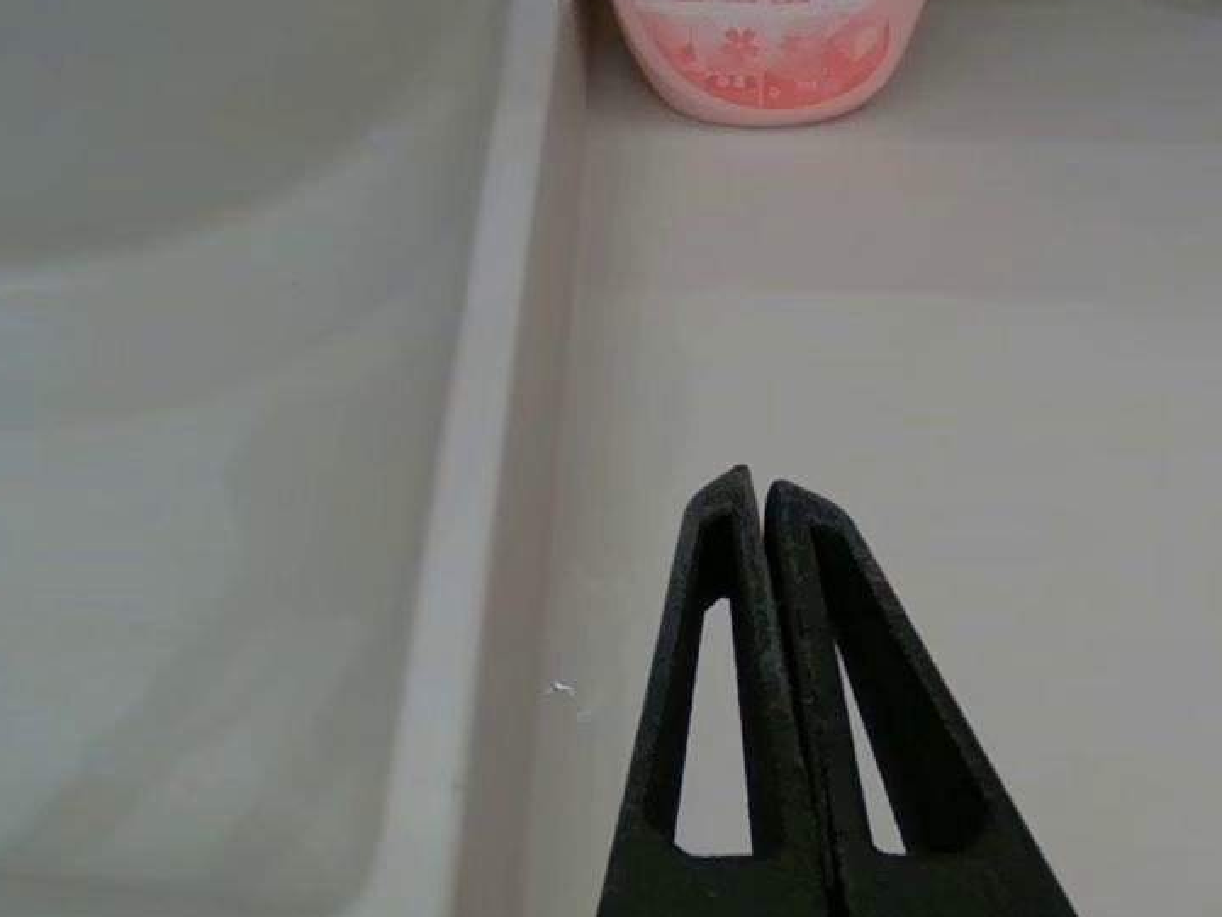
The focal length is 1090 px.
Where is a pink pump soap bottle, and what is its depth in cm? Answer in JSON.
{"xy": [764, 24], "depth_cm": 35.2}
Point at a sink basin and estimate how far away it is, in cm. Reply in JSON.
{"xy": [70, 695], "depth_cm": 33.0}
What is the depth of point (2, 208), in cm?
41.1
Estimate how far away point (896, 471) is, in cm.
31.3
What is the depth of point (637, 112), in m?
0.389
